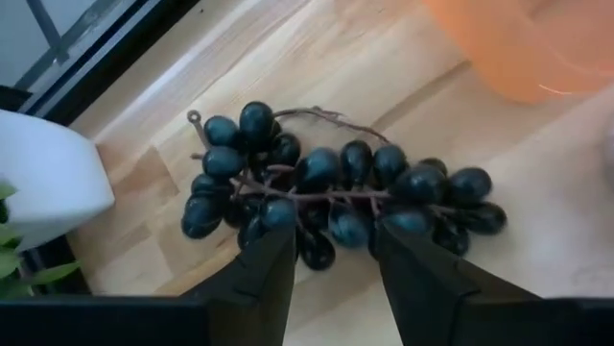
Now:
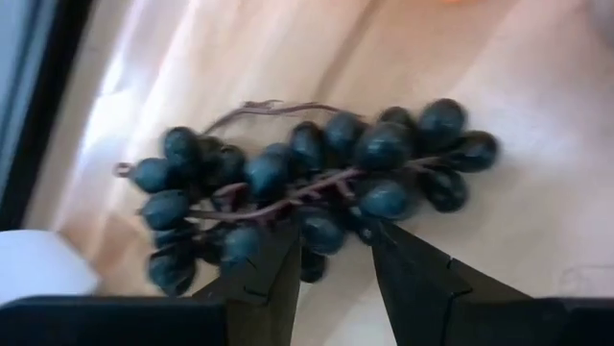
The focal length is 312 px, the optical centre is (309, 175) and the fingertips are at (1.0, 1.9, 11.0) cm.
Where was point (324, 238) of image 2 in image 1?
[351, 234]
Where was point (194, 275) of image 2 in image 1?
[218, 225]
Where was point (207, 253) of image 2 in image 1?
[234, 213]
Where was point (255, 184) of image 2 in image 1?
[307, 172]
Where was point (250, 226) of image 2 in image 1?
[288, 203]
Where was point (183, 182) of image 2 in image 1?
[244, 146]
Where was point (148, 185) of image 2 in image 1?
[214, 136]
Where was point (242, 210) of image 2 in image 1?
[279, 189]
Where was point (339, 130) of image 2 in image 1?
[386, 158]
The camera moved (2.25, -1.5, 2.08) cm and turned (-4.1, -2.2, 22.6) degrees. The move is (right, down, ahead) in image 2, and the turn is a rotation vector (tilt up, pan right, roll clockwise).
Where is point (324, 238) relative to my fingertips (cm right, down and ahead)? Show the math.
Same point in image 1: (351, 234)
Lens distortion: small
With the camera's turn undone = (351, 234) rotated by (4.1, 2.2, -22.6) degrees = (378, 189)
Shift in x = 378 − 324 = 54 px
Pixels from centre = 378 − 309 = 69 px
Depth = (focal length × move right − pixels from centre × move ahead) / shift = (312 × 2.25 − 69 × 2.08) / 54 = (702 − 143.52) / 54 = 558.48 / 54 = 10.3 cm
Right of the camera = (x − centre x) × depth / focal length = (324 − 309) × 10.3 / 312 = 0.5 cm
Down from the camera = (y − centre y) × depth / focal length = (238 − 175) × 10.3 / 312 = 2.1 cm
From the fingertips = (right, down, depth) − fingertips = (0.5, 2.1, 10.3) − (1.0, 1.9, 11.0) = (-0.5, 0.2, -0.7) cm
Between the fingers? yes
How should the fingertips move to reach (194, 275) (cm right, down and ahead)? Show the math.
Same point in image 1: (218, 225)
Lens distortion: small
With the camera's turn undone = (218, 225) rotated by (4.1, 2.2, -22.6) degrees = (253, 231)
Shift in x = 253 − 194 = 59 px
Pixels from centre = 253 − 309 = -56 px
Depth = (focal length × move right − pixels from centre × move ahead) / shift = (312 × 2.25 − (-56) × 2.08) / 59 = (702 − (-116.48)) / 59 = 818.48 / 59 = 13.9 cm
Right of the camera = (x − centre x) × depth / focal length = (194 − 309) × 13.9 / 312 = -5.1 cm
Down from the camera = (y − centre y) × depth / focal length = (275 − 175) × 13.9 / 312 = 4.5 cm
From the fingertips = (right, down, depth) − fingertips = (-5.1, 4.5, 13.9) − (1.0, 1.9, 11.0) = (-6.1, 2.6, 2.9) cm
Between the fingers? no
